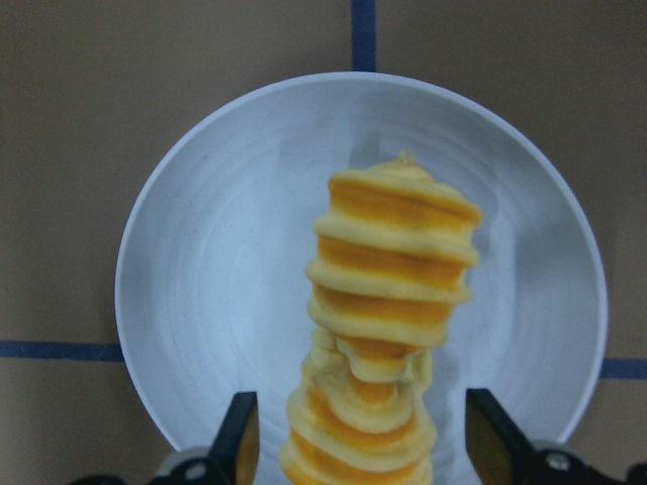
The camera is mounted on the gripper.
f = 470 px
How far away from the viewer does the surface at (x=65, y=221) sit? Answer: Approximately 234 mm
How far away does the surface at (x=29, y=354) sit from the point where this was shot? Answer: Approximately 253 mm
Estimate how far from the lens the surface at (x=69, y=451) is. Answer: Approximately 262 mm
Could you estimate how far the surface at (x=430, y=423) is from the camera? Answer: Approximately 189 mm
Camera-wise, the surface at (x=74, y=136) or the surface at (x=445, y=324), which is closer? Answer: The surface at (x=445, y=324)
